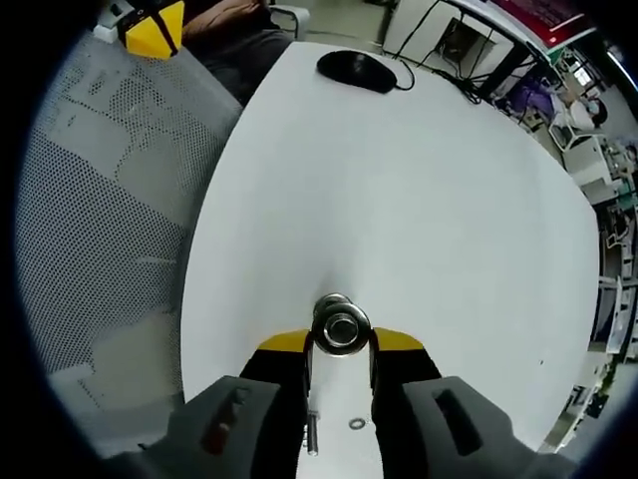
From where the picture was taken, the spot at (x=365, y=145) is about 21.9cm away.
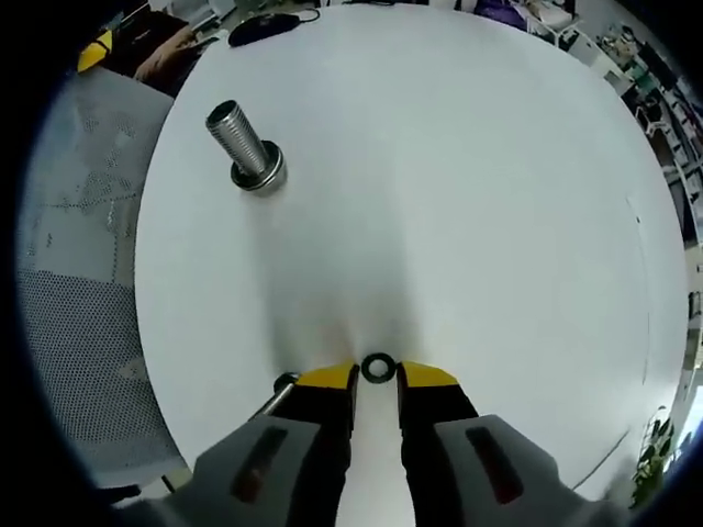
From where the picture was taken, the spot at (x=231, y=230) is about 13.6cm away.
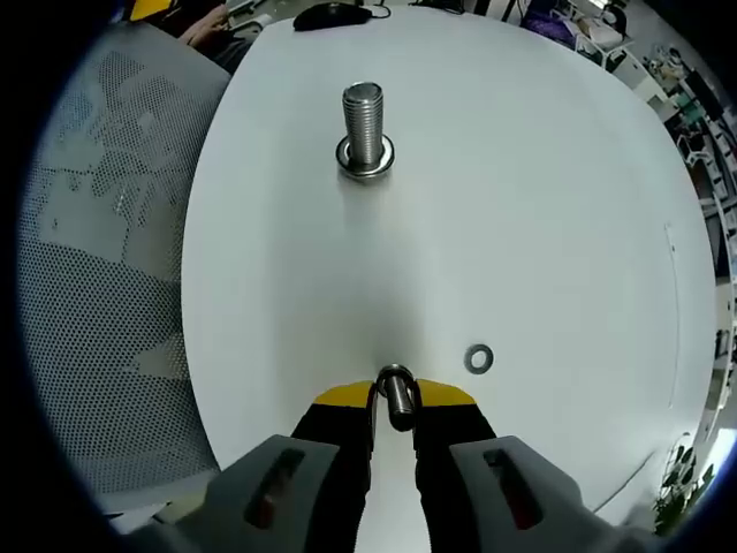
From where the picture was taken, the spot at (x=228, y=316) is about 13.7cm away.
